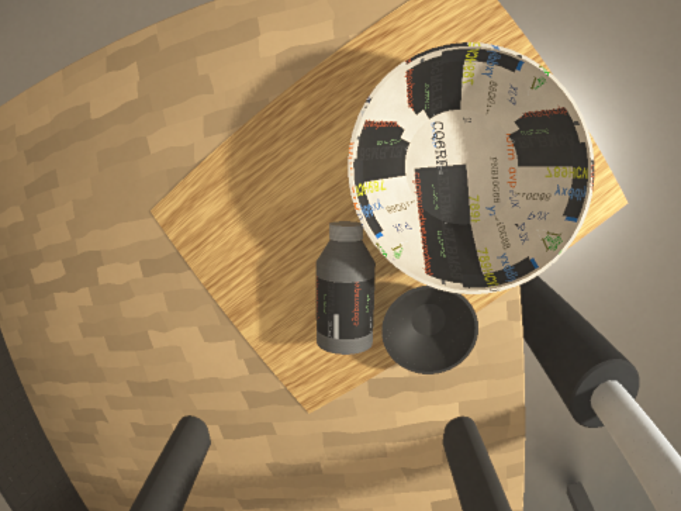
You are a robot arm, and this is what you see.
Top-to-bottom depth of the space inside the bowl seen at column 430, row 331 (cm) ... 3.0 cm
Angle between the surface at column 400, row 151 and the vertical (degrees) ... 43°
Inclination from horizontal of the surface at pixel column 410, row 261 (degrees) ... 73°
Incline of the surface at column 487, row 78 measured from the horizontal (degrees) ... 59°
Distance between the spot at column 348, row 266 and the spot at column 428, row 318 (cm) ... 10.9 cm
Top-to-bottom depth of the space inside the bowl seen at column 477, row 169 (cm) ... 7.4 cm
